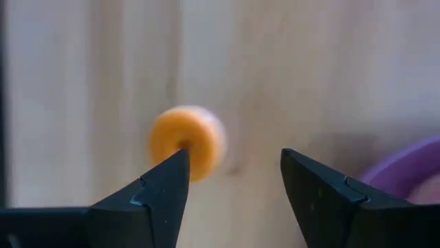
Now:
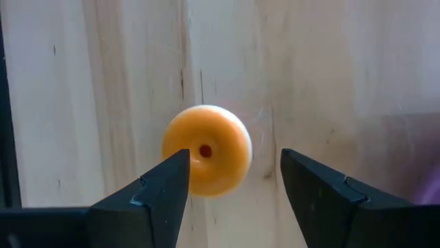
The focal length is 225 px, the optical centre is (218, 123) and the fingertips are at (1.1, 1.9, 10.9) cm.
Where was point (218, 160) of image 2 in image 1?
[196, 155]
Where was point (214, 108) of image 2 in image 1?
[197, 108]
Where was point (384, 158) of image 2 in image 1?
[331, 161]
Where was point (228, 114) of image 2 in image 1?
[209, 114]
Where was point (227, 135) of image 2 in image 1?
[207, 133]
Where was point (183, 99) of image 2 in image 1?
[170, 98]
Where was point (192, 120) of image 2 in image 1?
[178, 118]
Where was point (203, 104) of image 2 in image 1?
[187, 104]
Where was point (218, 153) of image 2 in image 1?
[197, 150]
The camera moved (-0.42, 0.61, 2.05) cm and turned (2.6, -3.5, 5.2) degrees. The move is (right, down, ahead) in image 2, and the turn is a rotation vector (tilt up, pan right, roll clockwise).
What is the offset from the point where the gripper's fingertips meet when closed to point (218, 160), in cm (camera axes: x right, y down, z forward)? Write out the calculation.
Match in image 1: (196, 155)
Lens distortion: small
With the camera's turn undone = (196, 155) rotated by (-2.6, 3.5, -5.2) degrees = (213, 167)
Parallax in y = 167 - 160 = 7 px, too small to triangulate
Depth ~ 10.4 cm
Right of the camera = (x - centre x) * depth / focal length = (218 - 218) * 10.4 / 225 = 0.0 cm
Down from the camera = (y - centre y) * depth / focal length = (160 - 123) * 10.4 / 225 = 1.7 cm
From the fingertips = (right, down, depth) - fingertips = (0.0, 1.7, 10.4) - (1.1, 1.9, 10.9) = (-1.1, -0.2, -0.5) cm
Between the fingers? yes
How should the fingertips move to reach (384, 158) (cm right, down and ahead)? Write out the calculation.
Match in image 1: (331, 161)
Lens distortion: small, but the parallax is too slight for a reliable depth
Depth ~ 11.6 cm
Right of the camera ~ 8.7 cm
Down from the camera ~ 1.9 cm
From the fingertips = (right, down, depth) - fingertips = (8.7, 1.9, 11.6) - (1.1, 1.9, 10.9) = (7.6, 0.0, 0.7) cm
Between the fingers? no
